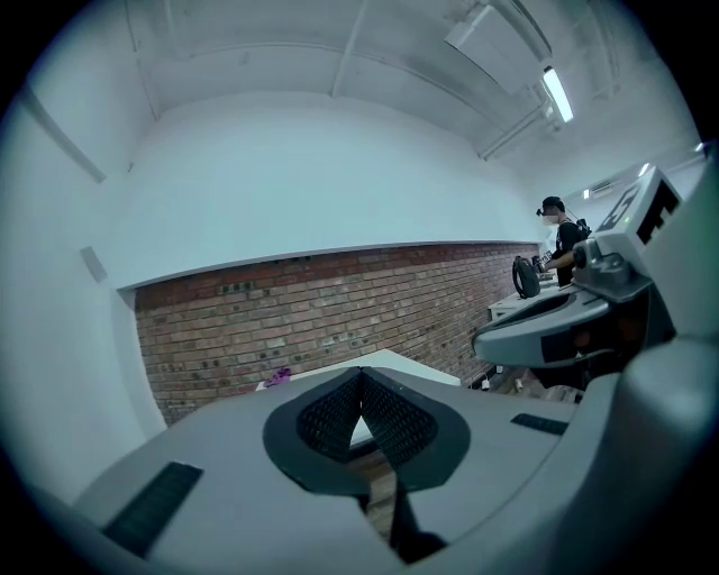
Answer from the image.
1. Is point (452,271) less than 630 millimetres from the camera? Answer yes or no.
no
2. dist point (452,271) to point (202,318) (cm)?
188.9 centimetres
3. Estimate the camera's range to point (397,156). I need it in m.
1.217 metres
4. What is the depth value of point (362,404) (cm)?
9.9 centimetres
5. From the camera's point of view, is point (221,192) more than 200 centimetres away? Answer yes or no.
no
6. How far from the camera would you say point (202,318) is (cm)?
75.5 centimetres
